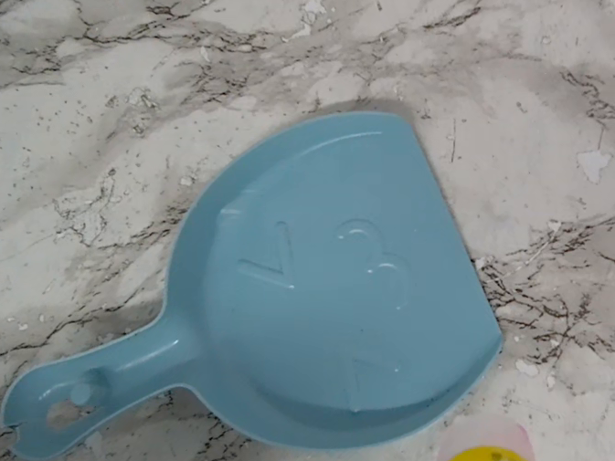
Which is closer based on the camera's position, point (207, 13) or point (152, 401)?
point (152, 401)

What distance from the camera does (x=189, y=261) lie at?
1.011 ft

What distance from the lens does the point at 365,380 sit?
0.926ft

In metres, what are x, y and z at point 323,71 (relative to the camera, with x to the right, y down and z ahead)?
(0.012, -0.076, 0.329)

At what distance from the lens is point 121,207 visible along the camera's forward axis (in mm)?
347

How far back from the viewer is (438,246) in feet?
0.935

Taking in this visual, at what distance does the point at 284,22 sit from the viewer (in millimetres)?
343

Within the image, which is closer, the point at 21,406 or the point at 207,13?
the point at 21,406

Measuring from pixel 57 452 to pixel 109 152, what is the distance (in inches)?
5.57

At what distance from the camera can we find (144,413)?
0.316 metres

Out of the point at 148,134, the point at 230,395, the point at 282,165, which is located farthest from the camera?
the point at 148,134

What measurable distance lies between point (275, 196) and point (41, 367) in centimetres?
11.9

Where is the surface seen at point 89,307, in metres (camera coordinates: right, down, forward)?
(-0.100, 0.036, 0.339)

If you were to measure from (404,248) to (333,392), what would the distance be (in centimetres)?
7.0

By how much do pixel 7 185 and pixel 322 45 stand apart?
0.577 feet

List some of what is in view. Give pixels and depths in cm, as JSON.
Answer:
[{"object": "blue dustpan", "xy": [343, 286], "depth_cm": 29.7}]

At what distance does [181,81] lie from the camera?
35.4cm

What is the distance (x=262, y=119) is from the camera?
0.333m
